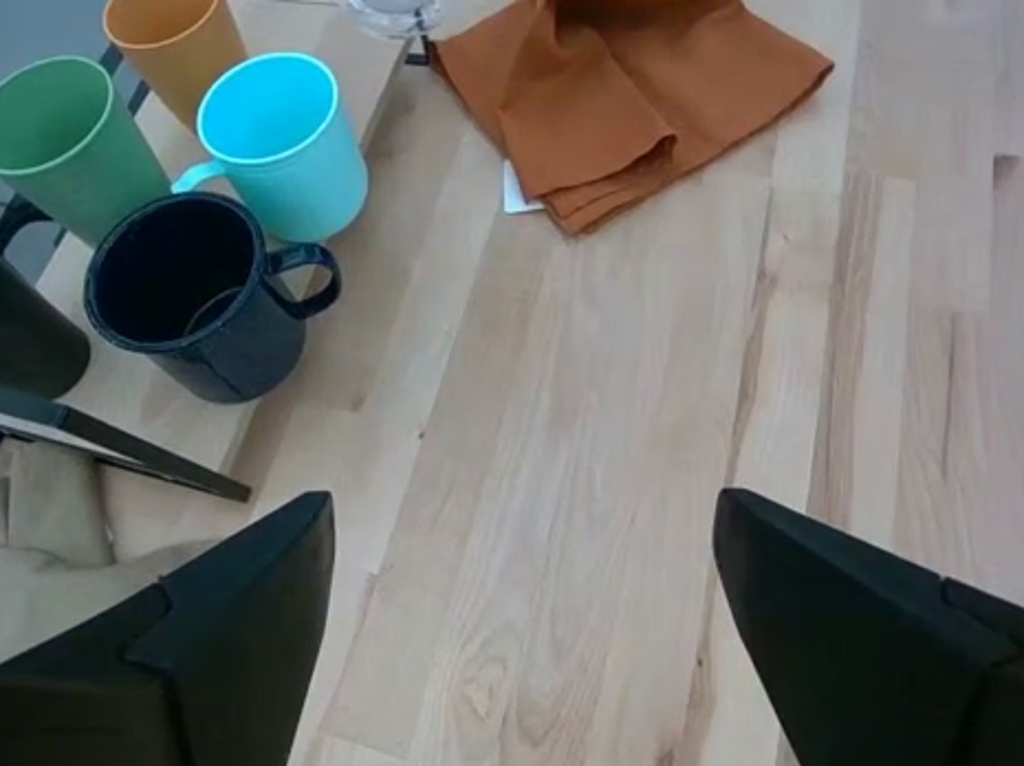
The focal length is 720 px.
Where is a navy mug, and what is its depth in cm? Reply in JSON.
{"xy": [190, 304], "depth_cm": 45.2}
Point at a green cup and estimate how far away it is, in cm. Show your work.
Pixel: (29, 128)
Edge pixels: (13, 187), (126, 109)
Apparent size = √((126 - 13)² + (187 - 109)²) = 137 px
Physical size ≈ 7.3 cm
Depth = focal length · physical size / apparent size = 720 · 7.3 / 137 = 38.4 cm
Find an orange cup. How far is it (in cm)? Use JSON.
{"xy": [172, 42], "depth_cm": 43.5}
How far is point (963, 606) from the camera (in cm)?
6.8
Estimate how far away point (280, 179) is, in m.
0.41
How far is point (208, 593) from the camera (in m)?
0.07
